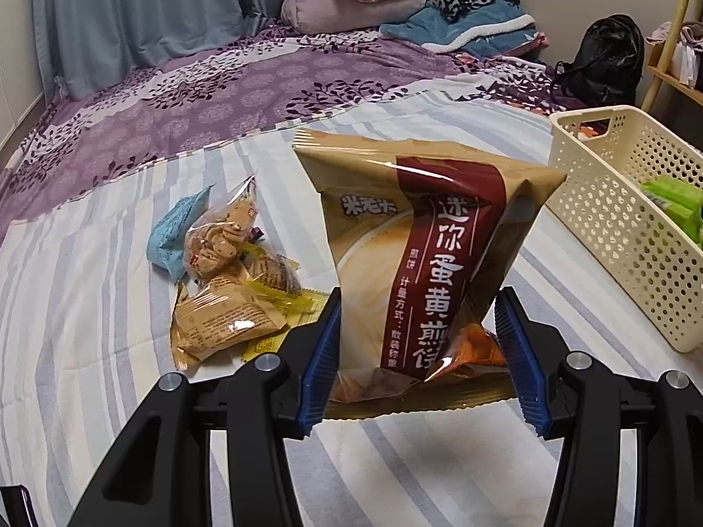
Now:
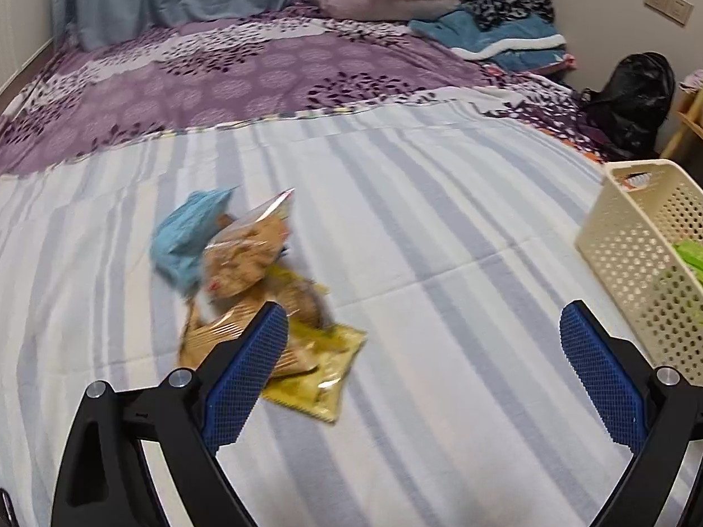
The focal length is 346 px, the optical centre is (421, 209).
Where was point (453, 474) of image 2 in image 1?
[422, 422]
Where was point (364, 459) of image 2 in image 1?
hidden
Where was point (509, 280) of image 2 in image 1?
hidden
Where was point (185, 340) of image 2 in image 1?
[173, 317]
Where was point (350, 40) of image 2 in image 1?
[324, 52]
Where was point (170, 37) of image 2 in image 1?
[154, 75]
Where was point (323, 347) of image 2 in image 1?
[293, 310]
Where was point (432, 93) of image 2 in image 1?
[404, 88]
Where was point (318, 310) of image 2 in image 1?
[285, 275]
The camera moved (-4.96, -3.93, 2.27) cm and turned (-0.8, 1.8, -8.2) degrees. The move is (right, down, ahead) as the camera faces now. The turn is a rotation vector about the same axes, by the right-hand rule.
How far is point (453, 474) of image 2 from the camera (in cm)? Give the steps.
In image 1: (422, 422)
Lens distortion: too large to triangulate
Estimated depth ~ 18.8 cm
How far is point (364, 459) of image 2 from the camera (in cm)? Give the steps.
In image 1: hidden, so can't triangulate
Estimated depth ~ 18.8 cm
